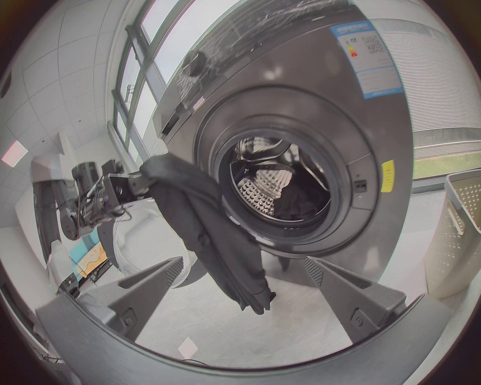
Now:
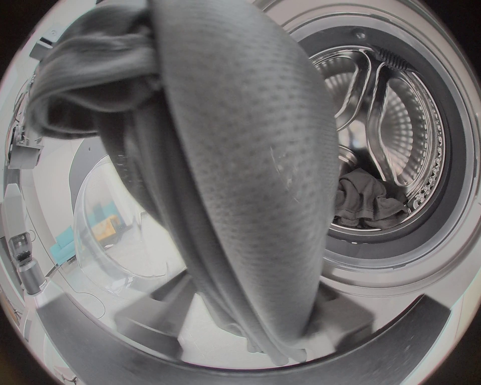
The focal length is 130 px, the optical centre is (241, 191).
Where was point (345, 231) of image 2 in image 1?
[284, 223]
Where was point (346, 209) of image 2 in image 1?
[282, 210]
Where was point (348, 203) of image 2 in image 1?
[283, 207]
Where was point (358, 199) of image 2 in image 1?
[289, 204]
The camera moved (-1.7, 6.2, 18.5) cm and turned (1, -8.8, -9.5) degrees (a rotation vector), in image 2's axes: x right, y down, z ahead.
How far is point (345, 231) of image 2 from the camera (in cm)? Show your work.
Same point in image 1: (284, 223)
Lens distortion: too large to triangulate
Depth ~ 20.2 cm
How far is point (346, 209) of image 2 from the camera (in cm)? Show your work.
Same point in image 1: (282, 210)
Lens distortion: too large to triangulate
Depth ~ 20.9 cm
